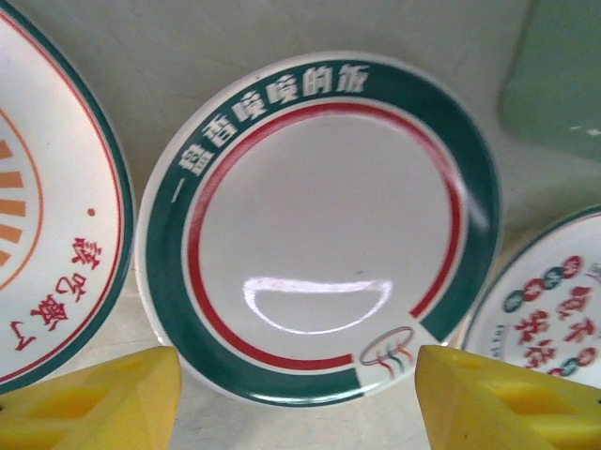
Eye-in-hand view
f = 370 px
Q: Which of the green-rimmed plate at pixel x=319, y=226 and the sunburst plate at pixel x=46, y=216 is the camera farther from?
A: The green-rimmed plate
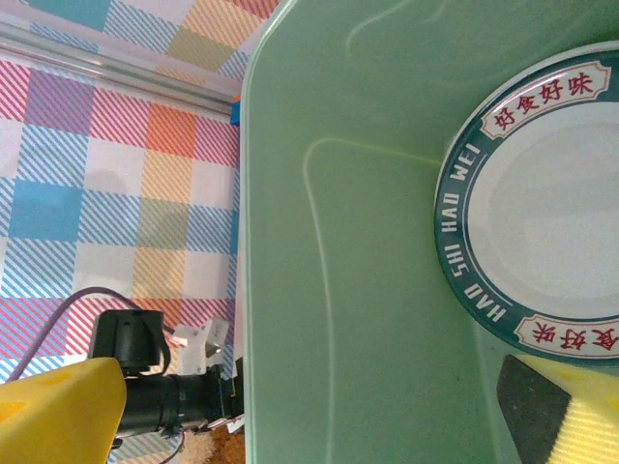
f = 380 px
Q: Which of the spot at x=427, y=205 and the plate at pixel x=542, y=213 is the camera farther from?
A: The spot at x=427, y=205
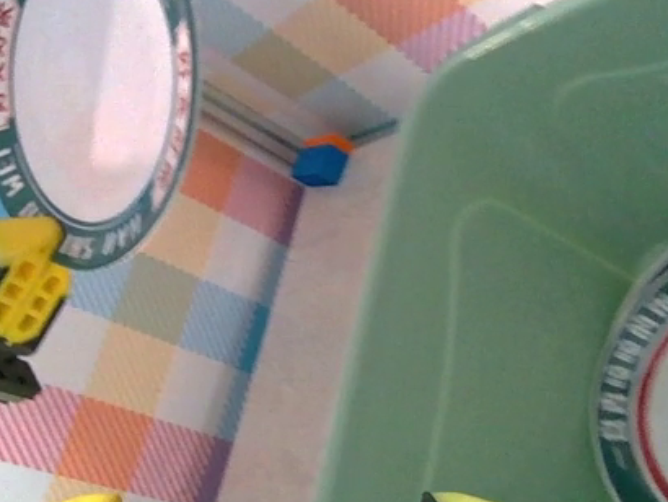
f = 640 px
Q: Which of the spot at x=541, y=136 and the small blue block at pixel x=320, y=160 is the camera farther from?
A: The small blue block at pixel x=320, y=160
